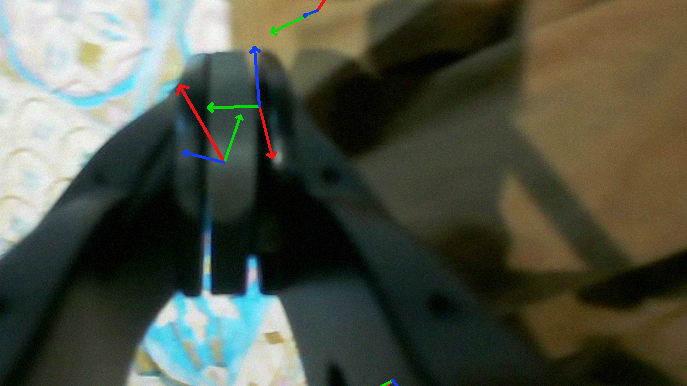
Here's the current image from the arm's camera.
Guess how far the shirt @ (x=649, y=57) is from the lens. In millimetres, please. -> About 158 millimetres
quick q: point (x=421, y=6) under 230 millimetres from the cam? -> Yes
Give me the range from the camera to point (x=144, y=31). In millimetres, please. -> About 222 millimetres
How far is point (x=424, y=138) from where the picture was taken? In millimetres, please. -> About 178 millimetres
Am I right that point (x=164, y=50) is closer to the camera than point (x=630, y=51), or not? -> No
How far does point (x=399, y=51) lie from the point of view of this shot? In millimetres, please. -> About 172 millimetres
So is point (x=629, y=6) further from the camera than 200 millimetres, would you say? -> No
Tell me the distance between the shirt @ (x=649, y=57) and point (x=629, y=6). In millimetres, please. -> About 15 millimetres
